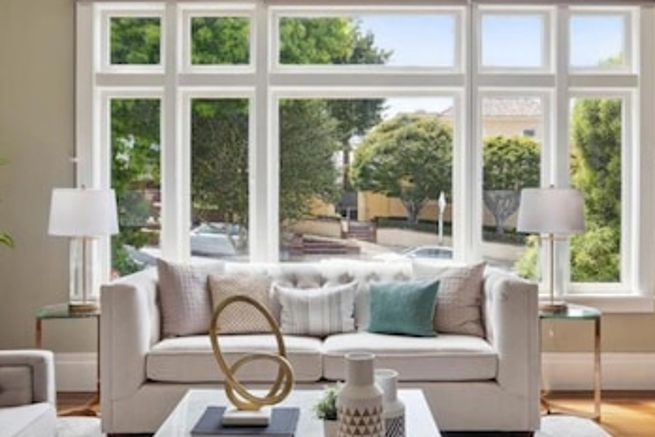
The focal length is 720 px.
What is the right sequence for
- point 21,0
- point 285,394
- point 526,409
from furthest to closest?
point 21,0, point 526,409, point 285,394

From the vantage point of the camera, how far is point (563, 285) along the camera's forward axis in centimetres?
462

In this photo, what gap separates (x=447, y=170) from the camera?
4.70 m

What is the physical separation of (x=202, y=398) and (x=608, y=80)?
3302 mm

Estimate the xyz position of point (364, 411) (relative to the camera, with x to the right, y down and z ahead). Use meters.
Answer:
(0.11, 0.55, 2.07)

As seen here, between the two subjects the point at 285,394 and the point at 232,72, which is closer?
the point at 285,394

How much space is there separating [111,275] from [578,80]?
3.28 m

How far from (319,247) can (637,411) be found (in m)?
2.15

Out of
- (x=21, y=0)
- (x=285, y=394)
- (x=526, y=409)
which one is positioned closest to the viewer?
(x=285, y=394)

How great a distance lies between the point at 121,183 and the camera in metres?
4.73

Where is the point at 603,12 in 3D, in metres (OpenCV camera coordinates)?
(1.80, -1.35, 4.64)

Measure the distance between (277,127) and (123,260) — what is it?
1.33 meters

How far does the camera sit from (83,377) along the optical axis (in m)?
4.65

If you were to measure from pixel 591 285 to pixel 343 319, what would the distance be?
70.3 inches

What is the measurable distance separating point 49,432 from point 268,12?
2851 millimetres

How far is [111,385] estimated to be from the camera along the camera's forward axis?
3596mm

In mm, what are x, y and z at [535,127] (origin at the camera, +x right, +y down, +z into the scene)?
(1362, -599, 4689)

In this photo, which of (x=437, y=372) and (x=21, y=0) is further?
(x=21, y=0)

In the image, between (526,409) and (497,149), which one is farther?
(497,149)

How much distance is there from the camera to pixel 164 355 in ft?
11.9

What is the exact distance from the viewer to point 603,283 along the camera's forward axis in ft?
15.4

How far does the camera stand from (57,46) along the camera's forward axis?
4.61 meters

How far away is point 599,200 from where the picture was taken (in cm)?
469
